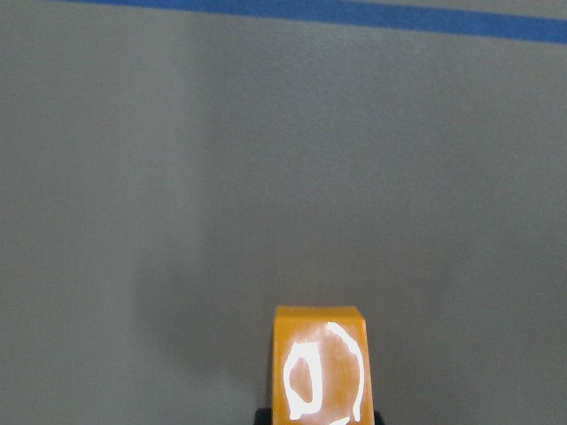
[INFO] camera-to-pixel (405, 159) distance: 169 mm.
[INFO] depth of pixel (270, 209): 171 mm.
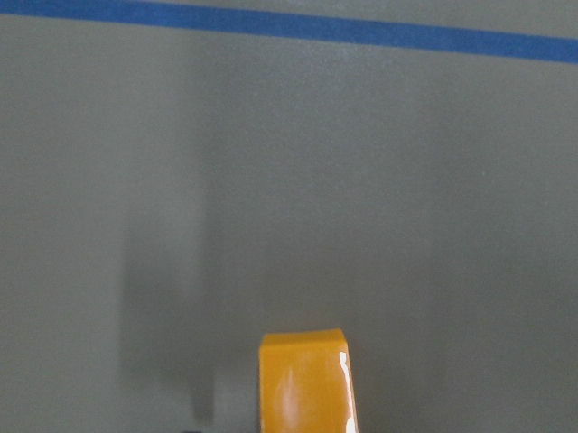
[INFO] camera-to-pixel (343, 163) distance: 169 mm.
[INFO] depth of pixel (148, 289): 168 mm.
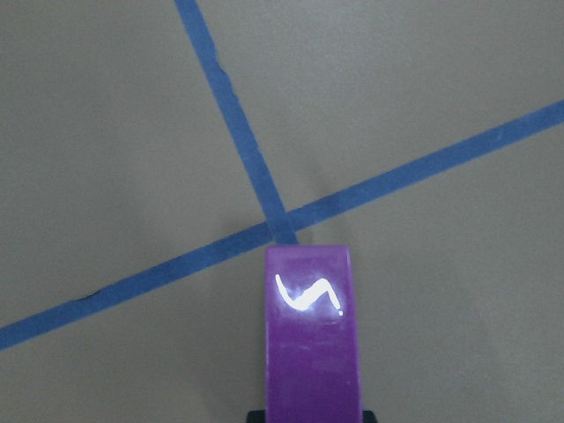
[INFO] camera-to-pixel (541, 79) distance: 190 mm.
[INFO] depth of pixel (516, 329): 184 mm.
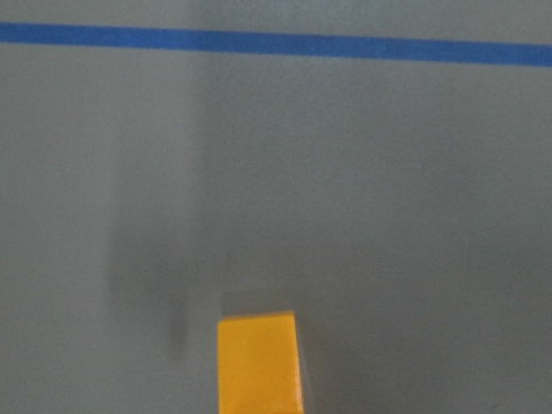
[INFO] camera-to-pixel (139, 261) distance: 224 mm.
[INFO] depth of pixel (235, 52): 231 mm.
